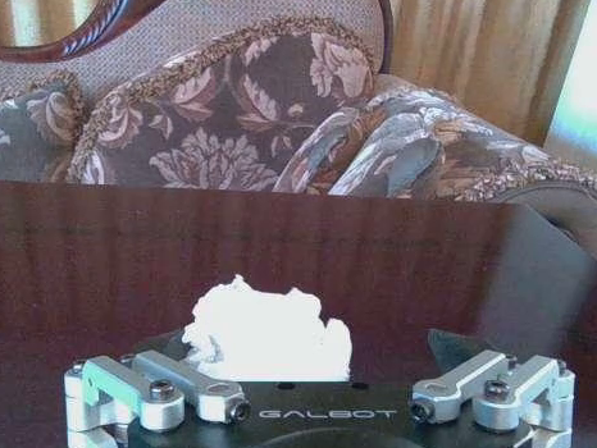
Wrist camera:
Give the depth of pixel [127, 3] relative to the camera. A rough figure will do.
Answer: 135 cm, roughly.
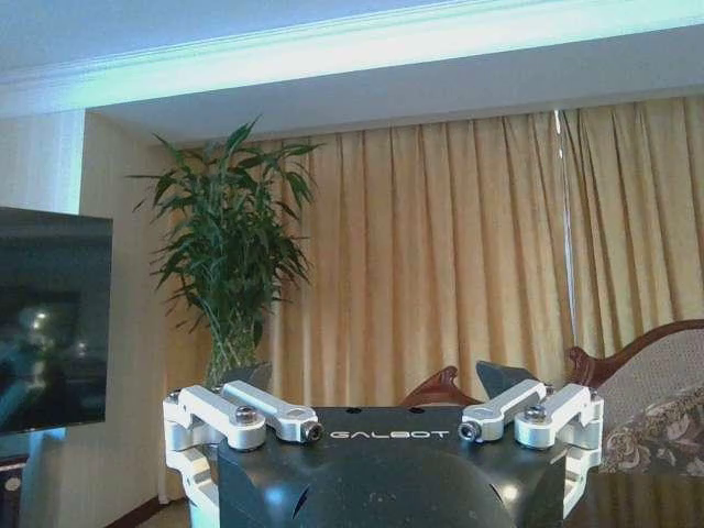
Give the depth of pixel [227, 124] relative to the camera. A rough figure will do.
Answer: 253 cm, roughly.
